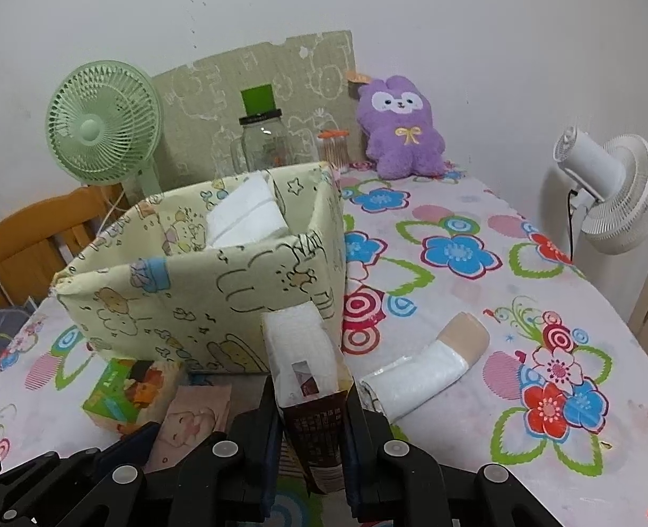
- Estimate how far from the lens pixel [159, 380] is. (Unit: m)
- About 0.184 m.
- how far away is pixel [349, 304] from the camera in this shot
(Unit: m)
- 0.261 m.
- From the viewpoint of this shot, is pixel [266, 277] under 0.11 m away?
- No.
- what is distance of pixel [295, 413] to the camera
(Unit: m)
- About 0.086 m.
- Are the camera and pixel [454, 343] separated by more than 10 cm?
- Yes.
